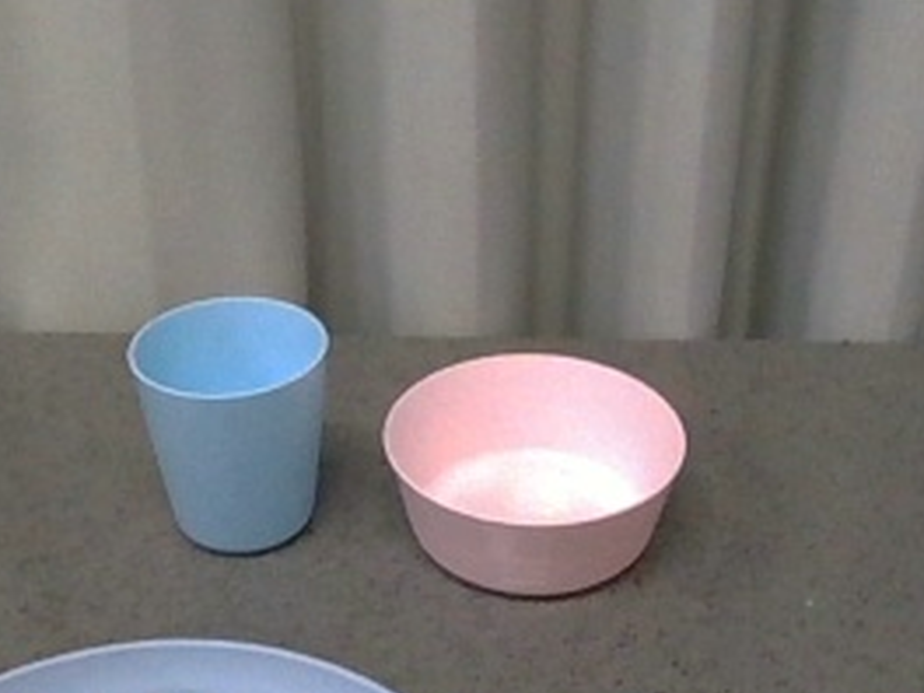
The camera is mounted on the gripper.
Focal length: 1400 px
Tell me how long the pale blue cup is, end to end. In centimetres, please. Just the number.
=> 10.5
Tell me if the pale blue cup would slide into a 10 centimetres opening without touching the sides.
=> yep
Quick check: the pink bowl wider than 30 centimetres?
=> nope
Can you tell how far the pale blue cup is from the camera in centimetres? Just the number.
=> 53.3
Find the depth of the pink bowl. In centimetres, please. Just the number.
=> 61.2
